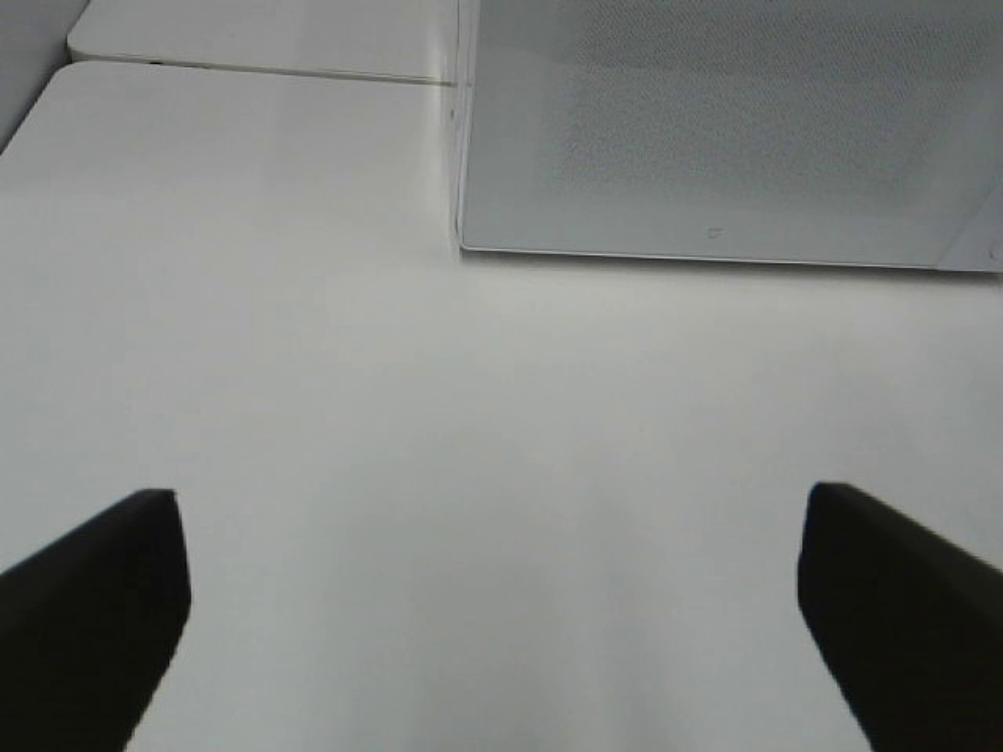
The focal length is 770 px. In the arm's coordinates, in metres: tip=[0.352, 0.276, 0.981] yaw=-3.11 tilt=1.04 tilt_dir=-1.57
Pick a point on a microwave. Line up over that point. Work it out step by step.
Microwave: pixel (781, 132)
Going straight down, the gripper lands: below the image
Offset right in the image ≈ 0.171 m
Offset up in the image ≈ 0.320 m
Image right, in the arm's axes = (cos(yaw), sin(yaw)) = (cos(-3.11), sin(-3.11)) = (-1.000, -0.032)
Image up, in the arm's axes = (-sin(yaw), cos(yaw)) = (0.032, -1.000)
Move = offset right × image right + offset up × image up = 0.171 × (-1.000, -0.032) + 0.320 × (0.032, -1.000) = (-0.161, -0.325) m
Target = tip + move = (0.352, 0.276) + (-0.161, -0.325) = (0.191, -0.049) m
Distance to move = √((-0.161)² + (-0.325)²) = 0.363 m
Lined up before moving (within 0.02 m)? 0.363 ≥ 0.02, so no
